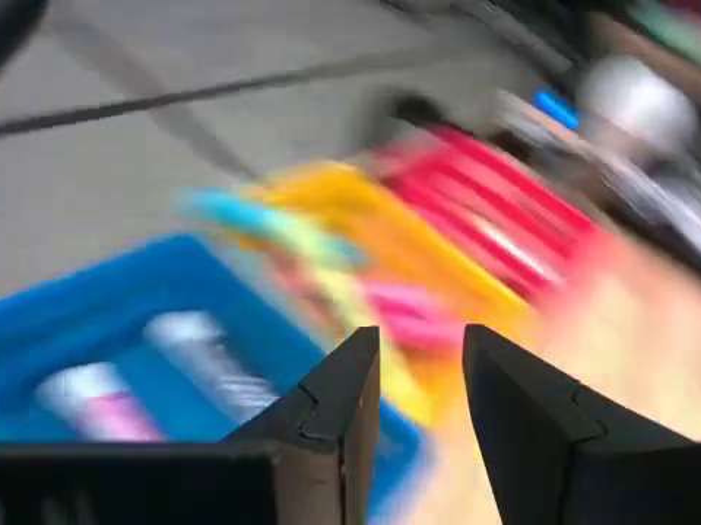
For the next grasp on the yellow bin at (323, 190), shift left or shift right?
left

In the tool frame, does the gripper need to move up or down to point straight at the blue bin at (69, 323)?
down

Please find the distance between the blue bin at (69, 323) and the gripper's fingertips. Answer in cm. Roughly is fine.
16 centimeters

